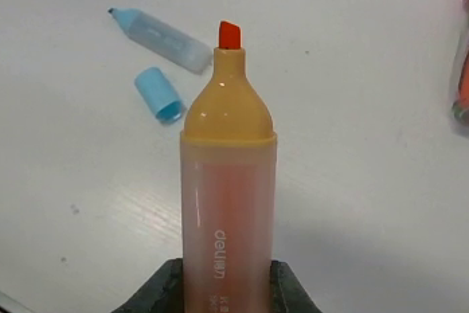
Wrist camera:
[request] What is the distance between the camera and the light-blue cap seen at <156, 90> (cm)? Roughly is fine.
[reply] Estimated at 41 centimeters.
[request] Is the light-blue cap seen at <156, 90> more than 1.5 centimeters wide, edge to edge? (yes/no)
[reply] Yes
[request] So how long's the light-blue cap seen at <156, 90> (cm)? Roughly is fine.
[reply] It measures roughly 4 centimeters.
